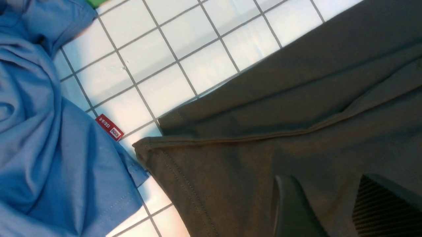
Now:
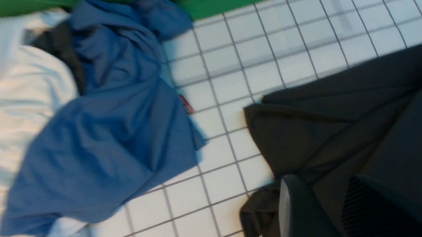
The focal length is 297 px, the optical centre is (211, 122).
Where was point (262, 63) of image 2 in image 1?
[203, 47]
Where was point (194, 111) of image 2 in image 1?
[125, 134]
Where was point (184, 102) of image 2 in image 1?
[108, 125]
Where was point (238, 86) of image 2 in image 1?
[176, 87]
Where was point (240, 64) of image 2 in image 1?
[172, 54]
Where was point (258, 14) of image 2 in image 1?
out of view
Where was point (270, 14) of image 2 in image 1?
out of view
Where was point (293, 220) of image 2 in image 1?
on the gripper
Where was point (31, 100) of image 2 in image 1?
out of view
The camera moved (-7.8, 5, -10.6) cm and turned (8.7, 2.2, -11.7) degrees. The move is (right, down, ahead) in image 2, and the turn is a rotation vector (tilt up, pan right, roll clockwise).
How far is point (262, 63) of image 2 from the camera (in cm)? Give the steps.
Match in image 1: (203, 47)
Lens distortion: small
With the camera's turn undone = (203, 47) rotated by (-8.7, -2.2, 11.7) degrees = (202, 92)
Shift in x = 202 - 262 = -60 px
Pixels from centre = 202 - 211 = -9 px
Depth = (focal length * move right - pixels from centre * move ahead) / shift = (297 * (-7.8) - (-9) * (-10.6)) / (-60) = (-2316.6 - 95.4) / (-60) = -2412 / (-60) = 40.2 cm
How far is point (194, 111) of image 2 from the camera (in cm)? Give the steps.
Match in image 1: (125, 134)
Lens distortion: small
With the camera's turn undone = (125, 134) rotated by (-8.7, -2.2, 11.7) degrees = (106, 160)
Shift in x = 106 - 194 = -88 px
Pixels from centre = 106 - 211 = -105 px
Depth = (focal length * move right - pixels from centre * move ahead) / shift = (297 * (-7.8) - (-105) * (-10.6)) / (-88) = (-2316.6 - 1113) / (-88) = -3429.6 / (-88) = 39.0 cm
